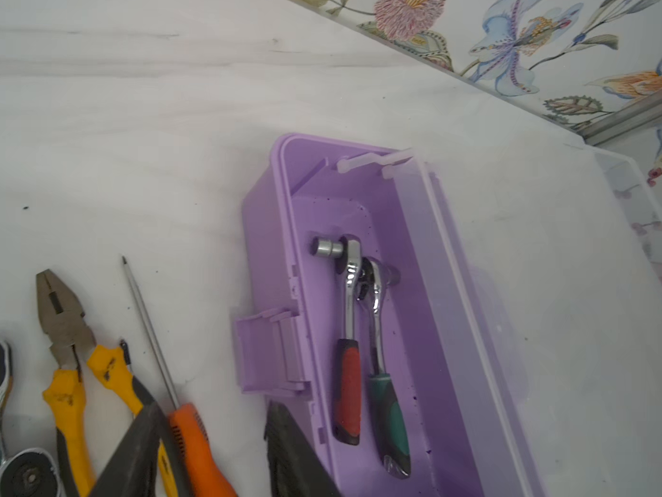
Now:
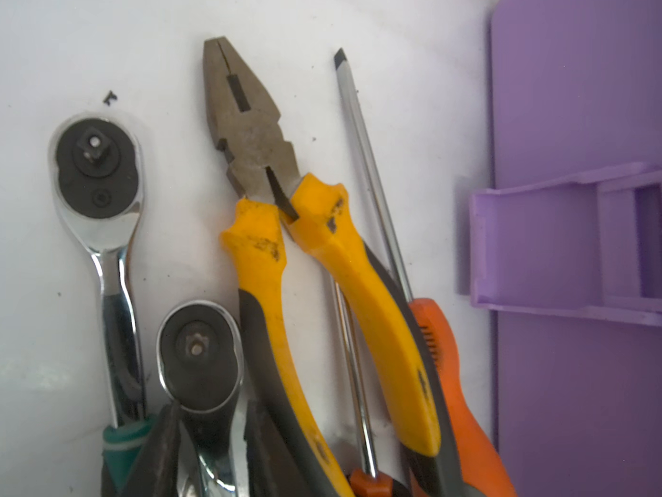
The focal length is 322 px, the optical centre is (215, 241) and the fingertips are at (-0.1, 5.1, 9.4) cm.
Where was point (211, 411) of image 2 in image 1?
out of view
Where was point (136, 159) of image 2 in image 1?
[4, 356]
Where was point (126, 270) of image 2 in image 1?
out of view
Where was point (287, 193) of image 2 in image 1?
[83, 359]
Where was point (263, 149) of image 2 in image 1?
[70, 334]
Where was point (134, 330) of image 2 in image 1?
[1, 462]
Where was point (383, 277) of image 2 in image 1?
[145, 401]
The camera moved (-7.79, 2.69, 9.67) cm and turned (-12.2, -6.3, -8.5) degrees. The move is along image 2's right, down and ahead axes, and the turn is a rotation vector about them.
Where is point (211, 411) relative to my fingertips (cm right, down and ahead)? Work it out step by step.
In image 1: out of view, so can't triangulate
Depth ≈ 9.4 cm
Right of the camera ≈ -0.1 cm
Down from the camera ≈ 4.7 cm
Offset = (right, down, depth) - fingertips = (-0.1, 4.7, 9.4) - (-0.1, 5.1, 9.4) = (0.0, -0.4, 0.0) cm
Is that point where the fingertips would close? yes
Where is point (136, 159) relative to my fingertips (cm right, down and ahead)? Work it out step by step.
In image 1: (4, 356)
Lens distortion: small, but non-square pixels can throw off triangulation
Depth ≈ 9.8 cm
Right of the camera ≈ -2.4 cm
Down from the camera ≈ -2.3 cm
Offset = (right, down, depth) - fingertips = (-2.4, -2.3, 9.8) - (-0.1, 5.1, 9.4) = (-2.3, -7.4, 0.4) cm
Is that point where the fingertips would close? no
